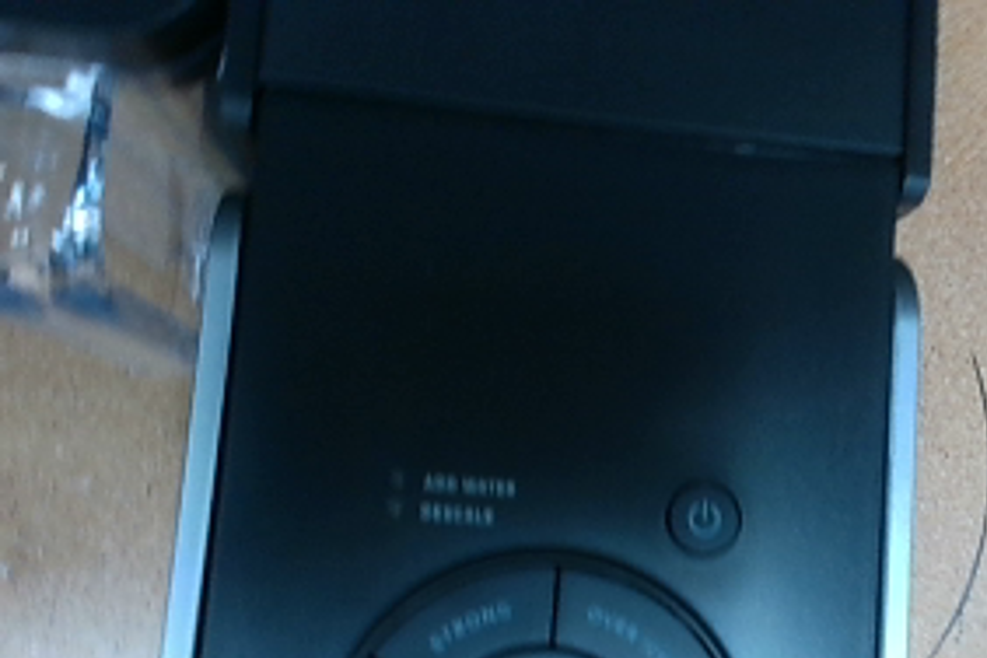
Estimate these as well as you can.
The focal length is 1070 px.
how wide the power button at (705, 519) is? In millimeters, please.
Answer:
12
